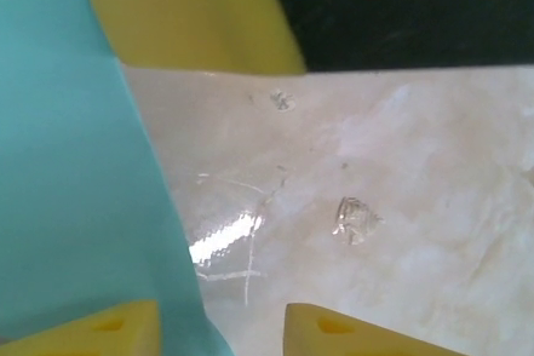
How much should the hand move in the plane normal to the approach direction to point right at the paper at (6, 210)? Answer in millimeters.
Left: 41 millimetres, up: 23 millimetres
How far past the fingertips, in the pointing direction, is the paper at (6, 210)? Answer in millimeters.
5 millimetres
